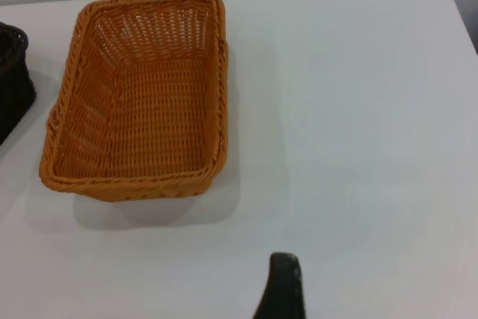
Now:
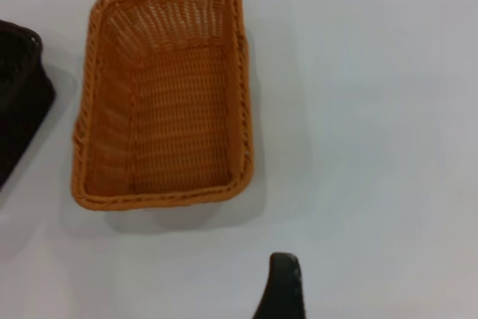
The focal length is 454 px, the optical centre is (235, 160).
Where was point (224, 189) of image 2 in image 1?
[196, 173]
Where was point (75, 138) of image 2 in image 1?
[50, 124]
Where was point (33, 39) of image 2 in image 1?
[19, 36]
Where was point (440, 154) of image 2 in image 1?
[411, 161]
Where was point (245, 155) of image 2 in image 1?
[219, 144]
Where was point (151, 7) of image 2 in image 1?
[137, 16]
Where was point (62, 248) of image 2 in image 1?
[25, 241]
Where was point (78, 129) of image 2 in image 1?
[53, 116]
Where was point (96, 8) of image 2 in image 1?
[85, 13]
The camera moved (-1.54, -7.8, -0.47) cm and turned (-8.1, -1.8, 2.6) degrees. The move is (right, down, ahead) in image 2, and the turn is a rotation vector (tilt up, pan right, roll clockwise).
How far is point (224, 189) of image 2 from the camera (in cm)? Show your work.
Match in image 1: (196, 173)
Lens distortion: small
Corrected for the turn = (196, 173) rotated by (8.1, 1.8, -2.6) degrees = (209, 110)
Parallax in y = 110 − 189 = -79 px
Pixels from centre = 110 − 160 = -50 px
Depth = (focal length × move down − pixels from centre × move ahead) ÷ parallax = (454 × (-7.8) − (-50) × (-0.47)) ÷ (-79) = (-3541.2 − 23.5) ÷ (-79) = -3564.7 ÷ (-79) = 45.1 cm
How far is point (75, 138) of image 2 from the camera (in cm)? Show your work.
Match in image 1: (50, 124)
Lens distortion: small
Corrected for the turn = (50, 124) rotated by (8.1, 1.8, -2.6) degrees = (60, 67)
Parallax in y = 67 − 138 = -71 px
Pixels from centre = 67 − 160 = -93 px
Depth = (focal length × move down − pixels from centre × move ahead) ÷ parallax = (454 × (-7.8) − (-93) × (-0.47)) ÷ (-71) = (-3541.2 − 43.71) ÷ (-71) = -3584.91 ÷ (-71) = 50.5 cm
